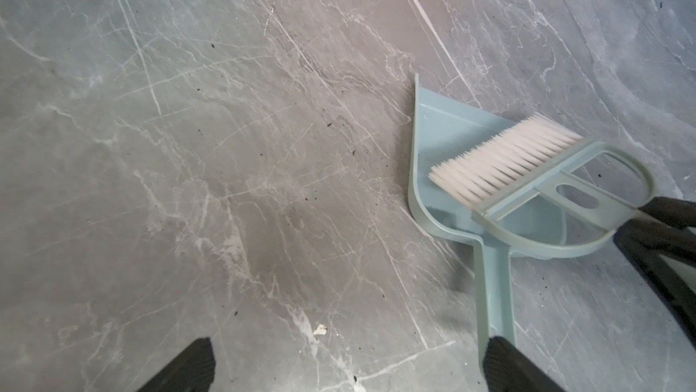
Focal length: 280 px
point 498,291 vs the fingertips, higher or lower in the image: higher
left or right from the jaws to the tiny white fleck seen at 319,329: left
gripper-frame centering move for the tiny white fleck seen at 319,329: left by 17 mm; down by 58 mm
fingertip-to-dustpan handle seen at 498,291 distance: 124 mm
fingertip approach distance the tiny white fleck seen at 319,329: 56 mm
